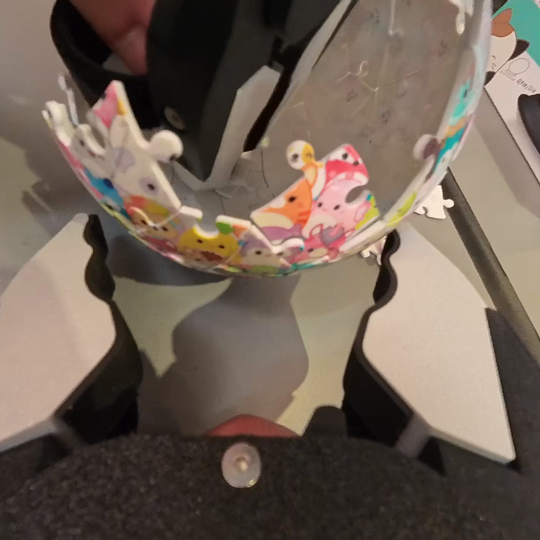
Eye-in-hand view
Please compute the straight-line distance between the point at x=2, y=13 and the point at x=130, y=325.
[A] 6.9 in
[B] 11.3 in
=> [A] 6.9 in
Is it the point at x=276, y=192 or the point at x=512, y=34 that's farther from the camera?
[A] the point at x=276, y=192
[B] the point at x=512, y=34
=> [B] the point at x=512, y=34
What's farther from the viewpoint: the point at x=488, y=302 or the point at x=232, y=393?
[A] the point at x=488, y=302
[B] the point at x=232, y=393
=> [A] the point at x=488, y=302
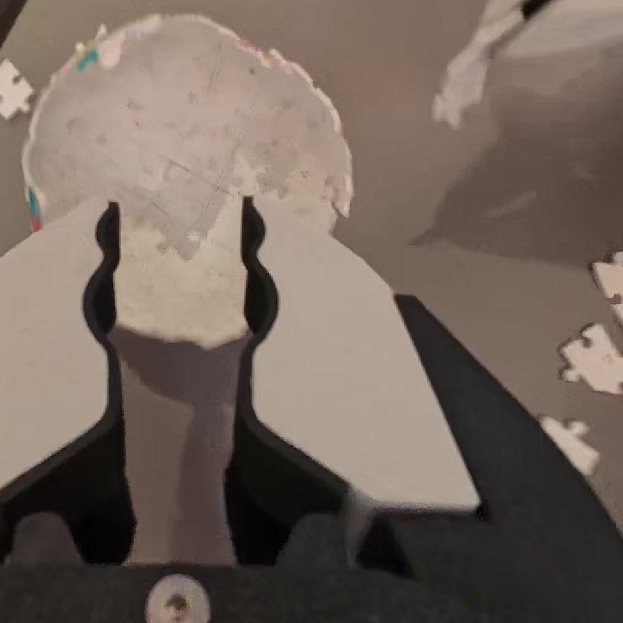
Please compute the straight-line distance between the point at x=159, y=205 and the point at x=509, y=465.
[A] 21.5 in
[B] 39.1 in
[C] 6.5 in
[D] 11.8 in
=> [C] 6.5 in
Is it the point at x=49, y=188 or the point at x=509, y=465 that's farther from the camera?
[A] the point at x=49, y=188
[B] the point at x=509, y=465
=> [A] the point at x=49, y=188
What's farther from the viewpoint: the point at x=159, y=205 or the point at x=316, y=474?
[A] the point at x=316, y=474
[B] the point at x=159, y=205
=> [B] the point at x=159, y=205
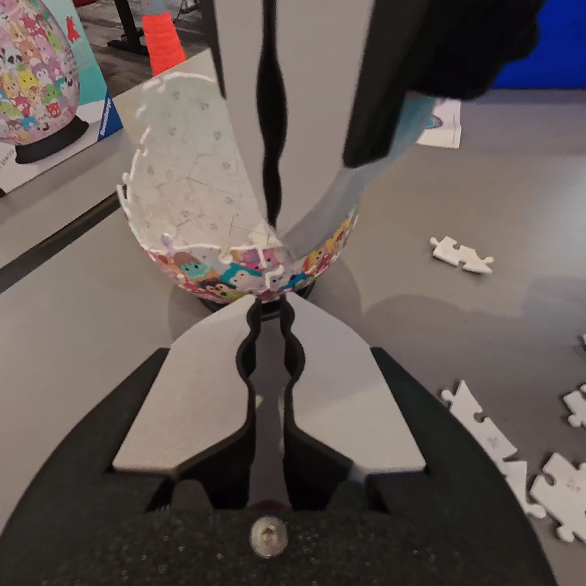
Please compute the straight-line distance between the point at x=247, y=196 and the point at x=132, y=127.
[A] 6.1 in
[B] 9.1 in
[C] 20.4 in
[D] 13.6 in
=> [B] 9.1 in
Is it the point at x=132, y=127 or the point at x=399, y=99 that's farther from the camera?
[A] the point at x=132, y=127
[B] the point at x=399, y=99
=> [A] the point at x=132, y=127
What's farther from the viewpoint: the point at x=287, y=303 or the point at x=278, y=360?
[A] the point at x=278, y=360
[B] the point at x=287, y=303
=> [A] the point at x=278, y=360
